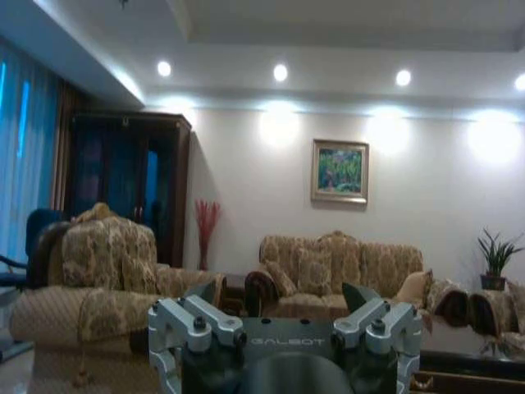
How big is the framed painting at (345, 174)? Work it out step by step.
True span ≈ 78.5 cm
Endpoints: (311, 172), (367, 176)
Span in the image = √((367 − 311)² + (176 − 172)²) = 56 px
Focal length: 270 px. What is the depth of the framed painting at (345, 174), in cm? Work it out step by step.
Depth = focal length × true span ÷ span in the image = 270 × 78.5 ÷ 56 = 378.5 cm
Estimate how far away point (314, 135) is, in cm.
381.1
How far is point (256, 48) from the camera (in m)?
3.015
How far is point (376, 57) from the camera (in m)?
3.012
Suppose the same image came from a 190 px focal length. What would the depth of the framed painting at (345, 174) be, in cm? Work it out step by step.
Depth = focal length × true span ÷ span in the image = 190 × 78.5 ÷ 56 = 266.3 cm
